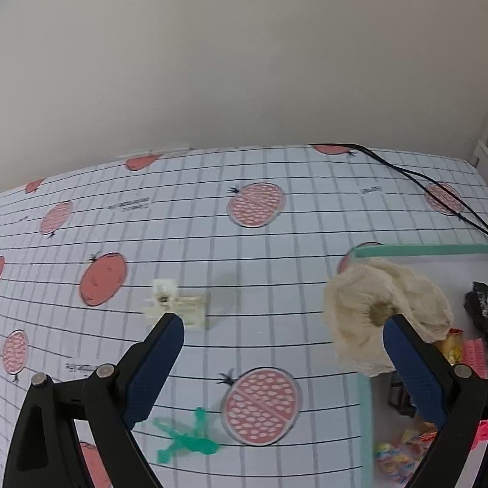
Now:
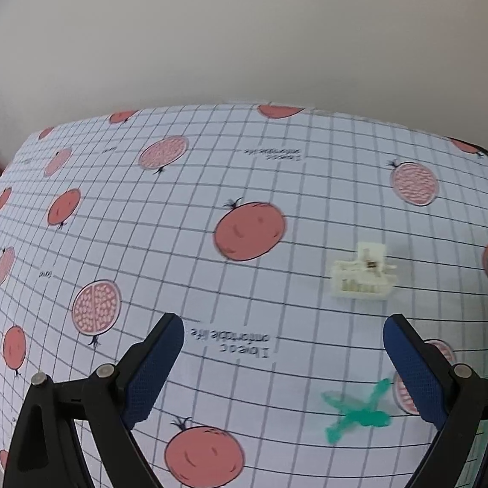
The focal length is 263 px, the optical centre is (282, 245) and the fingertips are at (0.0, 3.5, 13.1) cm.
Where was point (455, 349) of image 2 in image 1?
[297, 376]
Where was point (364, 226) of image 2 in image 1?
[191, 260]
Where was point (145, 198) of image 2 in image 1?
[41, 260]
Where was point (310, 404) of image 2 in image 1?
[146, 427]
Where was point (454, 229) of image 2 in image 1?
[298, 243]
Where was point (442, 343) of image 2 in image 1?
[278, 371]
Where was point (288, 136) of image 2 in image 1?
[143, 186]
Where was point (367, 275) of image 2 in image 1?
[160, 309]
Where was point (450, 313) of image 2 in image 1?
[288, 337]
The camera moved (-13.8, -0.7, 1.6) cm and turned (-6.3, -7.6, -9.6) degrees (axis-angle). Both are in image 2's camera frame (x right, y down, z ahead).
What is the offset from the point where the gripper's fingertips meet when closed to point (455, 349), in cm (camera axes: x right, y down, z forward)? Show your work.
Match in image 1: (297, 376)
Lens distortion: too large to triangulate
Depth by eye ≈ 19.1 cm
Right of the camera ≈ 16.1 cm
Down from the camera ≈ 9.6 cm
From the fingertips = (right, down, depth) - fingertips = (16.1, 9.6, 19.1) - (0.0, 3.5, 13.1) = (16.1, 6.1, 6.0) cm
Would the fingertips close on that exact spot? no
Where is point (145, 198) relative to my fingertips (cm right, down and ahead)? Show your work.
Match in image 1: (41, 260)
Lens distortion: too large to triangulate
Depth by eye ≈ 27.7 cm
Right of the camera ≈ -16.1 cm
Down from the camera ≈ -5.6 cm
From the fingertips = (right, down, depth) - fingertips = (-16.1, -5.6, 27.7) - (0.0, 3.5, 13.1) = (-16.1, -9.1, 14.6) cm
Would the fingertips close on that exact spot? no
